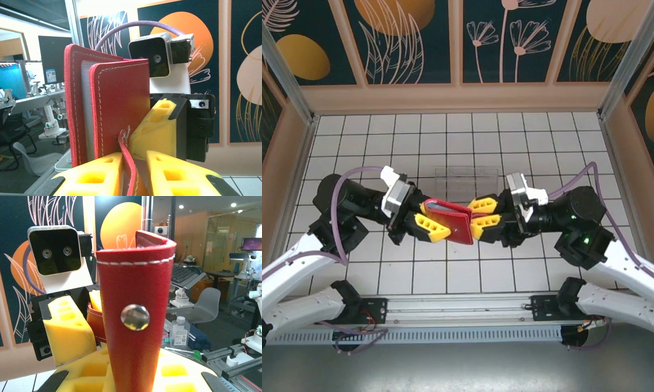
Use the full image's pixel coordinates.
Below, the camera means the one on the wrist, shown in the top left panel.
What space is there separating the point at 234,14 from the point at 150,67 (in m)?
0.62

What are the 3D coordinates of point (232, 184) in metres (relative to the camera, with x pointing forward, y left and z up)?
(0.619, -0.394, -0.330)

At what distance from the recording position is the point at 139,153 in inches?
4.17

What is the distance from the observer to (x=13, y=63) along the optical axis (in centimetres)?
377.7

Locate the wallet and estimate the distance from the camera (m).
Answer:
(110,101), 0.083 m

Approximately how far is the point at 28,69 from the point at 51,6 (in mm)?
1797

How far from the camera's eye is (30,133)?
10.878ft

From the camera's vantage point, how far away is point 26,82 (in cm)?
375.0

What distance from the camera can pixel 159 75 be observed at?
0.18m

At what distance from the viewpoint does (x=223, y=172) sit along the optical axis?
0.69 m

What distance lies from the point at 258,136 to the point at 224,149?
148 mm

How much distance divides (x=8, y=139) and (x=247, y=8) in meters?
3.67

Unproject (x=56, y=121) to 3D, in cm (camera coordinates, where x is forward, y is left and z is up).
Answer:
(129.6, 59.7, -17.6)

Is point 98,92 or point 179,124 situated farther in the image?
point 179,124

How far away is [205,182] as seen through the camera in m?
0.06

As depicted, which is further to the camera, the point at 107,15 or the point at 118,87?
the point at 107,15

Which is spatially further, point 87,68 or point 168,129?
point 168,129

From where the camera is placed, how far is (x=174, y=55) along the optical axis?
167 mm
